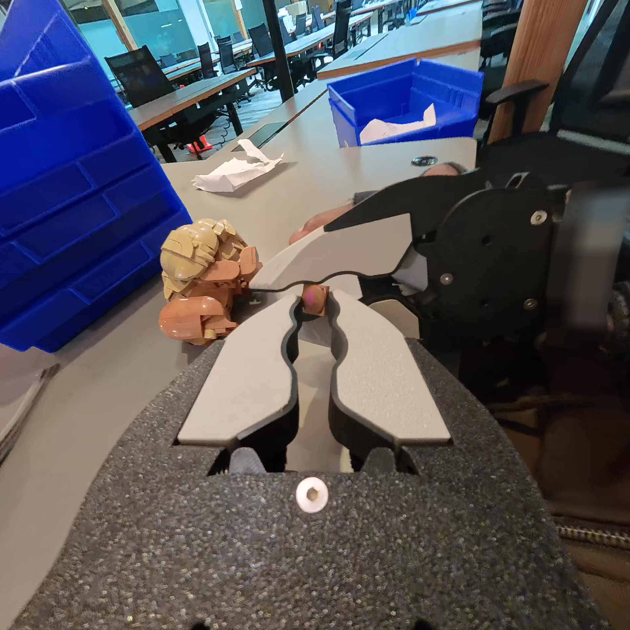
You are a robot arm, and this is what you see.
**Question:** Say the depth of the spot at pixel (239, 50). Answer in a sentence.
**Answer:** I'd say 4683 mm.

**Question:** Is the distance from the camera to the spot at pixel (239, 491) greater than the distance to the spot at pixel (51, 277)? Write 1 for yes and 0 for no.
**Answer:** 0

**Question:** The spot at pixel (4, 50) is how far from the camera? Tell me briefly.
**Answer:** About 274 mm from the camera.

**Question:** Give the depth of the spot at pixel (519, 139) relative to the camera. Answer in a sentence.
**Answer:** Its depth is about 1132 mm.

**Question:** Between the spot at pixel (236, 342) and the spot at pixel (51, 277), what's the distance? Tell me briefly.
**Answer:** Close to 253 mm.

